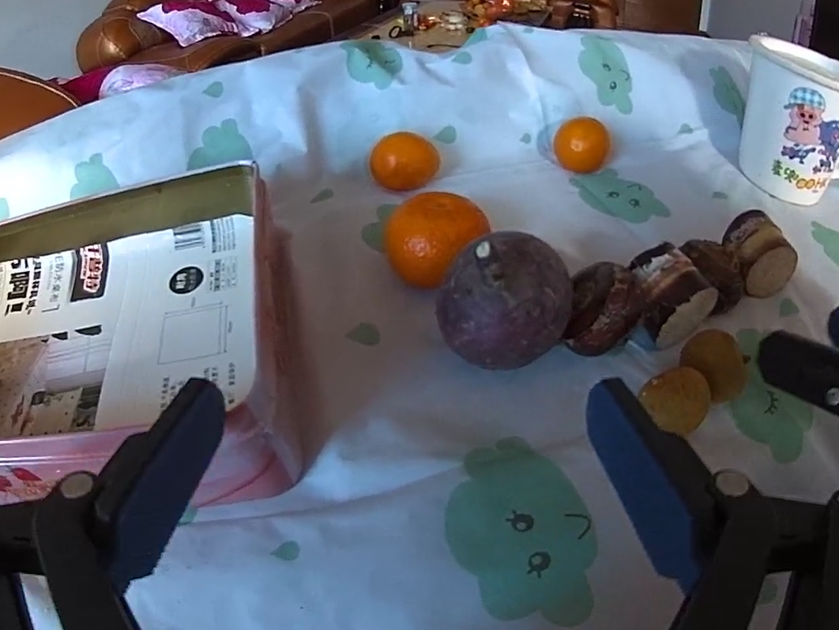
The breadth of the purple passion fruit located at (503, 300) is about 4.6 centimetres.
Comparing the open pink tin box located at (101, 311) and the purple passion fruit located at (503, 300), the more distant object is the open pink tin box.
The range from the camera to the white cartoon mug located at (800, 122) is 22.0 centimetres.
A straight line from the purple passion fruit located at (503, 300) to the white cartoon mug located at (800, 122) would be 24.7 centimetres long.
